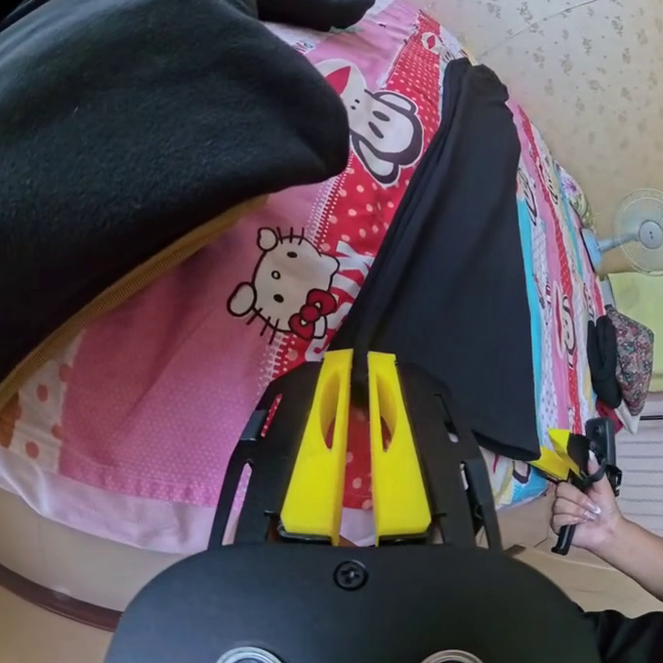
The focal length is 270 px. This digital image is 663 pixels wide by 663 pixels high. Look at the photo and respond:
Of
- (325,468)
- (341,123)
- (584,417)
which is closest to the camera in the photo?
(325,468)

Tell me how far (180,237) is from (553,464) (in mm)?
435

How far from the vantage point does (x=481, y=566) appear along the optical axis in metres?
0.04

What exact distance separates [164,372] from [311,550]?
0.430 feet

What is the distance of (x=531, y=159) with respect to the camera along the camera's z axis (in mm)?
761

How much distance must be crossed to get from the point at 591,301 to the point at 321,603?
1389mm

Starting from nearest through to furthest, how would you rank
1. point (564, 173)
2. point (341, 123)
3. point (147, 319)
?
point (341, 123), point (147, 319), point (564, 173)

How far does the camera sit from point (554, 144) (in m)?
1.01

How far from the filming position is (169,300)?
0.15 m

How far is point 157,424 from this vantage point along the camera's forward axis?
0.13 m

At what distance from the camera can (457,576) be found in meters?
0.04

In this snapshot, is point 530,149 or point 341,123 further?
point 530,149

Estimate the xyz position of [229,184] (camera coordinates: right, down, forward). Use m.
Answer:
(-0.035, -0.050, 0.084)

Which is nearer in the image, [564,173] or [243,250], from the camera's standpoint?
[243,250]

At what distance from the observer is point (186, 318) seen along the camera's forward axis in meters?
0.15

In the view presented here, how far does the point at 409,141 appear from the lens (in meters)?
0.29

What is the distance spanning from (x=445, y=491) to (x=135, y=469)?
157 mm

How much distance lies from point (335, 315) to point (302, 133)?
0.12 m

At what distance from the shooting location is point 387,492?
0.06 m

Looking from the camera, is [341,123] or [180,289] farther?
[180,289]

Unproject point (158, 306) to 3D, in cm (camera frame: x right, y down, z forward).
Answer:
(-10.1, -1.7, 14.5)

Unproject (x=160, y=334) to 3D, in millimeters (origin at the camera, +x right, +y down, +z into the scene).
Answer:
(-98, 0, 143)

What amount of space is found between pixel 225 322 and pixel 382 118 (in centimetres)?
29.3
